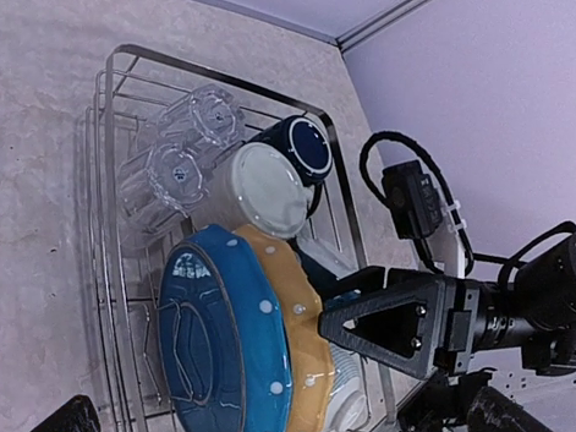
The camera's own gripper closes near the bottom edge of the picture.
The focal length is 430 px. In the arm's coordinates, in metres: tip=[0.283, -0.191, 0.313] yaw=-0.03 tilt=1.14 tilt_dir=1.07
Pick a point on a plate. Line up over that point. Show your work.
Plate: at (223, 343)
Spot straight below the gripper: (21, 397)
Gap right in the image ≈ 0.096 m
Gap up in the image ≈ 0.050 m
Image right, in the arm's axes = (cos(yaw), sin(yaw)) = (cos(-0.03), sin(-0.03)) = (1.000, -0.030)
Image up, in the arm's axes = (-sin(yaw), cos(yaw)) = (0.030, 1.000)
Move = gap right × image right + gap up × image up = 0.096 × (1.000, -0.030) + 0.050 × (0.030, 1.000) = (0.098, 0.047) m
Goal = tip + move = (0.283, -0.191) + (0.098, 0.047) = (0.381, -0.144) m
Distance to move = √(0.098² + 0.047²) = 0.109 m
Lined up before moving (within 0.02 m)? 0.109 ≥ 0.02, so no
